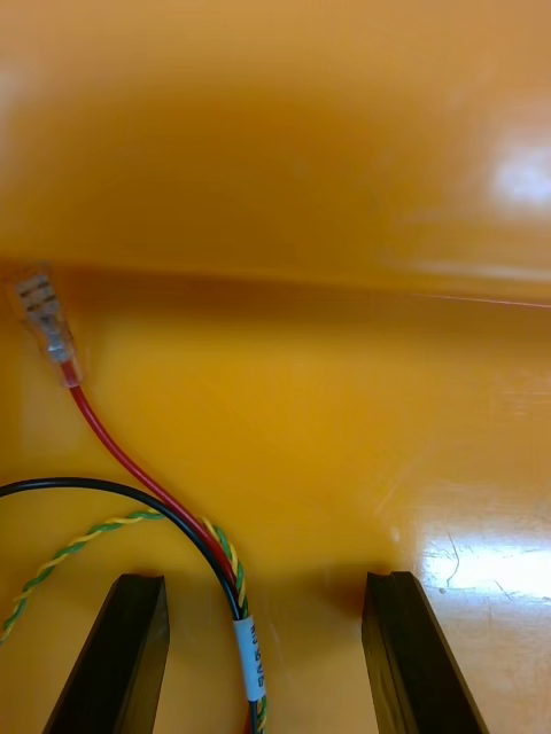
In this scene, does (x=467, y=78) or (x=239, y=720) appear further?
(x=239, y=720)

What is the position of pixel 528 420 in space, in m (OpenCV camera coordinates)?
(0.055, 0.011, 0.093)

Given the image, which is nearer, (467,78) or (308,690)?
(467,78)

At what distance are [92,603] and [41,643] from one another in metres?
0.016

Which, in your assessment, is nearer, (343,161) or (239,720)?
(343,161)

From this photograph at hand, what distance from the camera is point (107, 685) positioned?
0.074 m

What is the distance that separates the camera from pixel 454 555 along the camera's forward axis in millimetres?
101

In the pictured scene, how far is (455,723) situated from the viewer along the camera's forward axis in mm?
67

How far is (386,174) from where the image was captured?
8.1 centimetres

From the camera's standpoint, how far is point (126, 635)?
82mm

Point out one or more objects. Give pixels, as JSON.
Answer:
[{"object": "clear connector", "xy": [44, 315]}]

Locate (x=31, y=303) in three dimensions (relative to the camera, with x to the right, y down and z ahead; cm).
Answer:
(-4.2, -1.1, 8.1)

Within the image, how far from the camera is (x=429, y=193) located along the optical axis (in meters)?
0.082

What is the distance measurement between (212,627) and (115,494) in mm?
39

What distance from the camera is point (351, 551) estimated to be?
0.325ft

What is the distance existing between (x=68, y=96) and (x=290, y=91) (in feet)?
0.123

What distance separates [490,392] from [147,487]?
72mm

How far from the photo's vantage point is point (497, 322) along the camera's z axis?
0.088m
